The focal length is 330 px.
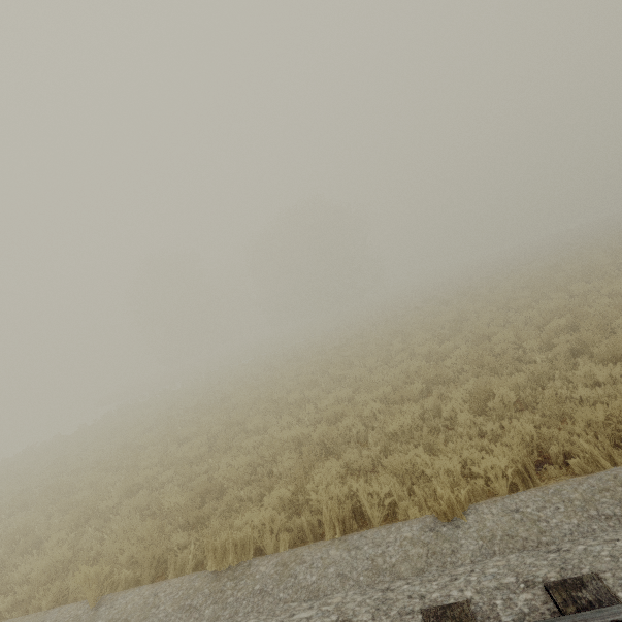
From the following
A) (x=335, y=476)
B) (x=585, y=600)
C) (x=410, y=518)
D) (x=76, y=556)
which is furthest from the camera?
(x=76, y=556)

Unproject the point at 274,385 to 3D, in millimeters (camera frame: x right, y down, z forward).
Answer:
(-1792, 3686, 16370)

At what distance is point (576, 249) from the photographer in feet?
83.5

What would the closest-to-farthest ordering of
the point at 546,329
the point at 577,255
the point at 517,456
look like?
the point at 517,456 < the point at 546,329 < the point at 577,255

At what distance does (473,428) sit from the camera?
20.7 ft

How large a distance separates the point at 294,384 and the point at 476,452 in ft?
34.0

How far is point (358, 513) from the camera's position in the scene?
5.35 m

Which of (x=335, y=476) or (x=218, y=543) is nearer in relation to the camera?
(x=218, y=543)

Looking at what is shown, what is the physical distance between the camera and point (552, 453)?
5065 millimetres

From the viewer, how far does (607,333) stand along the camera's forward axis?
26.3 ft

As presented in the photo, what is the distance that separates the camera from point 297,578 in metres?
4.08

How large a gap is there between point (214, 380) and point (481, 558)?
23.9 m

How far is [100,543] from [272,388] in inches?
353

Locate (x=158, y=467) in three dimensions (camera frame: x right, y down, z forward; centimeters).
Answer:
(-497, 511, 1085)

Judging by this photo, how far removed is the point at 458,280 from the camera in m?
33.2

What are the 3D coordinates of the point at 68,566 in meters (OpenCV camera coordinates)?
(-5.17, 5.46, 7.15)

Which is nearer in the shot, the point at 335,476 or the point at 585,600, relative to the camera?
the point at 585,600

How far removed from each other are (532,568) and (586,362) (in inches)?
242

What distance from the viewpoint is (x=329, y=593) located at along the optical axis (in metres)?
3.71

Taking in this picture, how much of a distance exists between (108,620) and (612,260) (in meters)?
21.8

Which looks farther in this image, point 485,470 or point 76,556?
point 76,556
